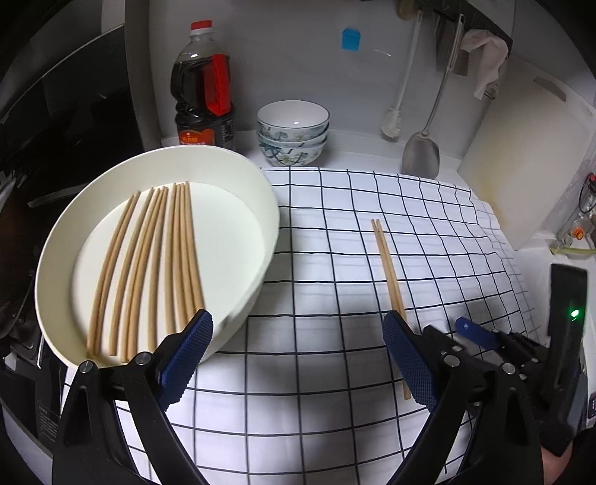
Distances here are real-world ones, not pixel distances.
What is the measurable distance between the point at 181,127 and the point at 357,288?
333mm

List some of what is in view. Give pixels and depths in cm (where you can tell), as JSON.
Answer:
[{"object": "white cutting board", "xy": [529, 164]}, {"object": "metal spatula", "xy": [421, 153], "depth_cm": 35.8}, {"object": "cream round dish", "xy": [257, 284], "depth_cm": 14.9}, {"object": "dark soy sauce bottle", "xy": [204, 90], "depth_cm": 25.0}, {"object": "white dish brush", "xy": [391, 125], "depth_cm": 38.9}]

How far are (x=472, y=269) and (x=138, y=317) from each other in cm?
43.8

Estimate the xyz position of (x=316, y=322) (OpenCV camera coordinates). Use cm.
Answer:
(1.8, 7.2, 21.9)

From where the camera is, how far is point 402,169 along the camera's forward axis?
39.3 centimetres

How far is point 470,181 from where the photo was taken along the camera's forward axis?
444 mm

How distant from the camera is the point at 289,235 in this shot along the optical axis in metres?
0.283

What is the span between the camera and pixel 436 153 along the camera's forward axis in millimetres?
368

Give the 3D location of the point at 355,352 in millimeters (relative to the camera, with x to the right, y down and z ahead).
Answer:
(56, 100, 203)

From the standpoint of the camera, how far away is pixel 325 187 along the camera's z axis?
33.4 cm

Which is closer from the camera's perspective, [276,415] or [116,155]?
[276,415]

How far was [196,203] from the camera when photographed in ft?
0.884

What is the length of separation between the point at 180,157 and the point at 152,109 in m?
0.181

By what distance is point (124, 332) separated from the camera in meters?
0.159

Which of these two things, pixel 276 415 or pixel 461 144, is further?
pixel 461 144

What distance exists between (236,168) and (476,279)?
0.377 m

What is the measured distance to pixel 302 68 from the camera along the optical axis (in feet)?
1.013

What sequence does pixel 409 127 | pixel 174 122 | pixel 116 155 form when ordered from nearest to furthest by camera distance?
pixel 116 155 < pixel 174 122 < pixel 409 127
